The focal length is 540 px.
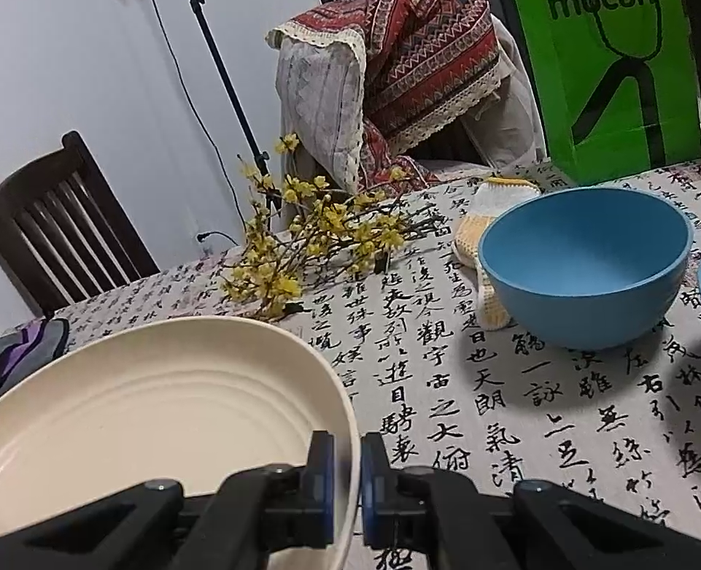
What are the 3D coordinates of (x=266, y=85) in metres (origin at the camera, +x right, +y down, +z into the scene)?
(-0.278, -0.668, 1.717)

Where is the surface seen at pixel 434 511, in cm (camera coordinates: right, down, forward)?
(1.3, 3.4, 7.6)

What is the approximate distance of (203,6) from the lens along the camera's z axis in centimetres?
154.7

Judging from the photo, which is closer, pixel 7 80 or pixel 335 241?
pixel 335 241

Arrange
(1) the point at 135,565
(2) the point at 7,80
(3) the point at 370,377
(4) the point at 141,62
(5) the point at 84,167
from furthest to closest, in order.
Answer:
(4) the point at 141,62, (5) the point at 84,167, (2) the point at 7,80, (3) the point at 370,377, (1) the point at 135,565

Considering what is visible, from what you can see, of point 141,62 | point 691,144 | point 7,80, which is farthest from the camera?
point 141,62

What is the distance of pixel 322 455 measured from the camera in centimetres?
11.0

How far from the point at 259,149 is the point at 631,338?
1626mm

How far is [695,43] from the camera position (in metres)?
0.460

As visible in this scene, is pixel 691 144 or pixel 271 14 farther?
pixel 271 14

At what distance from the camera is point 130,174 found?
1.401 m

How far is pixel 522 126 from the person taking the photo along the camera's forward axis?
45.90 inches

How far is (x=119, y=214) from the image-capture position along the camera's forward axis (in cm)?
119.7

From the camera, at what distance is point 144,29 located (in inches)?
65.62

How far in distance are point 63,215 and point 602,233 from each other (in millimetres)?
1027

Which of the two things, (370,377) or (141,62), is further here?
(141,62)

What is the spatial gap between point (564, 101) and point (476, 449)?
1.276 ft

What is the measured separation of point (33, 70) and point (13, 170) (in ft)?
0.984

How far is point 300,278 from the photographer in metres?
0.582

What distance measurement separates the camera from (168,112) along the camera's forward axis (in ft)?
5.675

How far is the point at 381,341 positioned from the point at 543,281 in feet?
0.454

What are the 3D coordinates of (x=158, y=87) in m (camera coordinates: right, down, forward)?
(-0.655, -0.688, 1.702)

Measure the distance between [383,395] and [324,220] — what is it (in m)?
0.212
